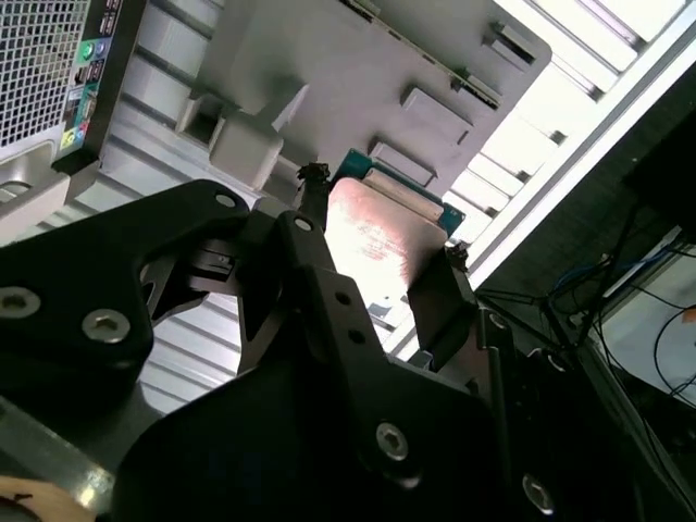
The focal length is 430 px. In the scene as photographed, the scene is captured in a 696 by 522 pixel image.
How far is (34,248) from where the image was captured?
0.227ft

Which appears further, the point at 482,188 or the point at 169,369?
the point at 169,369

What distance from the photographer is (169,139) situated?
14.33 inches

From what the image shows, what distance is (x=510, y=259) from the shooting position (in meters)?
1.367

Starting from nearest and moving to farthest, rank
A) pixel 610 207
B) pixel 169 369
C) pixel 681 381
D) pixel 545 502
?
1. pixel 545 502
2. pixel 169 369
3. pixel 610 207
4. pixel 681 381

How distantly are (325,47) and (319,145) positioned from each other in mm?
73

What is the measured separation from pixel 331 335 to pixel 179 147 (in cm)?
34.1

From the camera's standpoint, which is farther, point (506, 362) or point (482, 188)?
point (482, 188)

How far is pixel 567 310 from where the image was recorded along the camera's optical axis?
135.6 centimetres

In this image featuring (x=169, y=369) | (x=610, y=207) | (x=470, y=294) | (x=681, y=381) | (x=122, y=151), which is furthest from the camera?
(x=681, y=381)

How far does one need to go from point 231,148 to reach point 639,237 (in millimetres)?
1370

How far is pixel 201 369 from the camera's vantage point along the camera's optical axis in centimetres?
50.3

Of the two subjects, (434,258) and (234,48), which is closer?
(434,258)

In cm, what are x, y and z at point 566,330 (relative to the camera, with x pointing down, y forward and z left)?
(19.8, 119.5, -61.3)

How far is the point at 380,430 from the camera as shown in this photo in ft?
0.207

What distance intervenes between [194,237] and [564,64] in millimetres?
329

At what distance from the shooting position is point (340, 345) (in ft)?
0.243

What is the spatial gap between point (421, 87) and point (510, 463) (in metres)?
0.305

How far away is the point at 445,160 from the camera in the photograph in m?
0.352

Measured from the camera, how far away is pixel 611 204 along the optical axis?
1.253m

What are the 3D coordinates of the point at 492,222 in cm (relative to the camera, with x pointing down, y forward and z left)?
(-3.3, 38.9, -13.2)

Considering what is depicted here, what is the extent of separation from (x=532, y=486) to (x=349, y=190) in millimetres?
93

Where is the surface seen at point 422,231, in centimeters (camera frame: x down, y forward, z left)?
(-0.9, 14.2, -2.5)
